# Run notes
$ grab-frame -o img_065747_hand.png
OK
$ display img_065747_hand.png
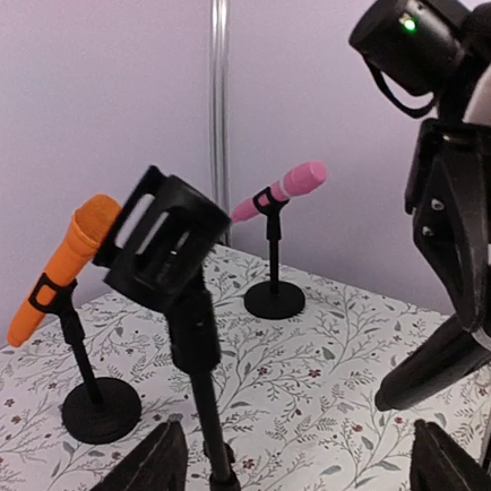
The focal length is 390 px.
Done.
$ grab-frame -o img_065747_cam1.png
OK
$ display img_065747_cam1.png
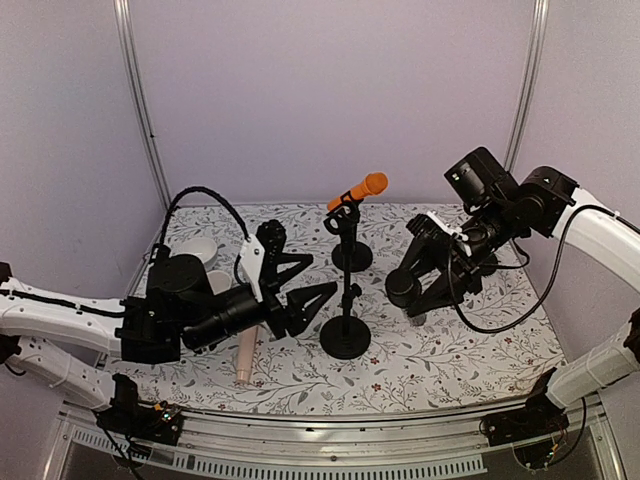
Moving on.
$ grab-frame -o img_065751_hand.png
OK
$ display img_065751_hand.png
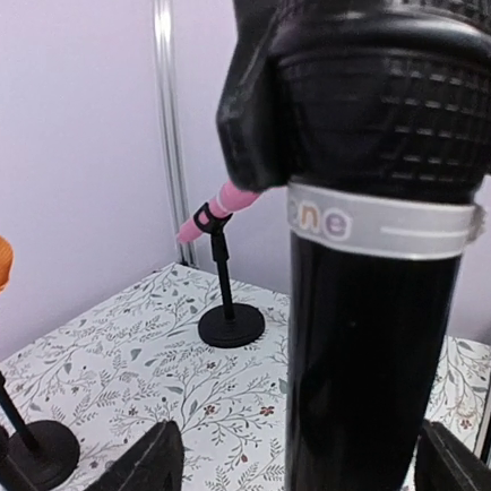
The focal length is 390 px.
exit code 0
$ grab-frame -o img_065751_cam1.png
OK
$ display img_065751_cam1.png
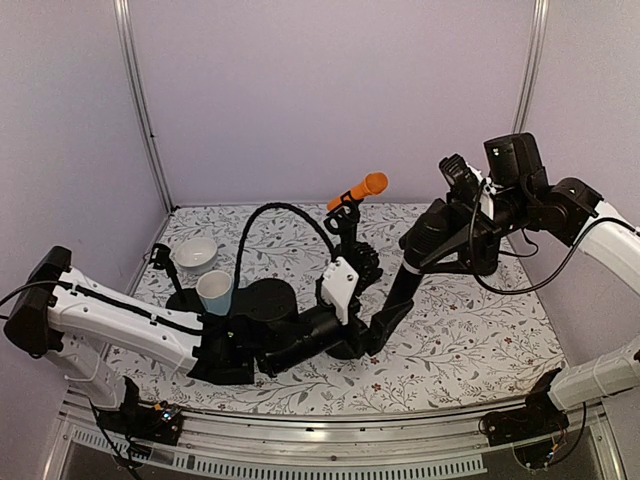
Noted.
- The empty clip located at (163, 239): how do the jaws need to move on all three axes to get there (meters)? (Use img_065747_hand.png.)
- Left 0.049 m / up 0.032 m / forward 0.060 m.
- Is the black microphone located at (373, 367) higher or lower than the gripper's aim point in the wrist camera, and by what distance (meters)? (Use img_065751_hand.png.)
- Up 0.036 m.
